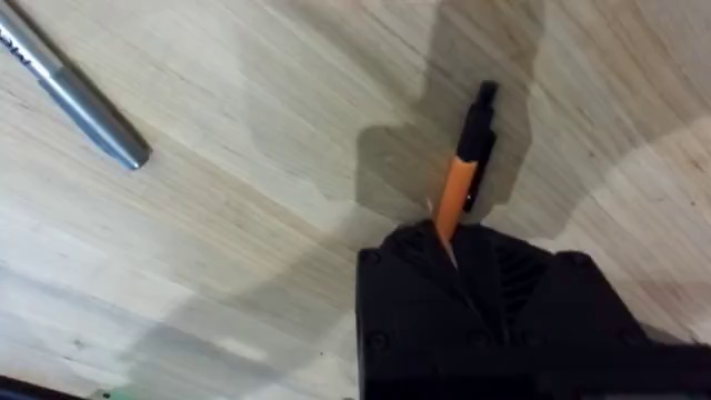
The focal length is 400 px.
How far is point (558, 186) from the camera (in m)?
0.189
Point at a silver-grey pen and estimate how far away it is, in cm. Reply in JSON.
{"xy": [77, 95], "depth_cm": 15.2}
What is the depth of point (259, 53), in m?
0.149
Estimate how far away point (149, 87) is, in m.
0.158
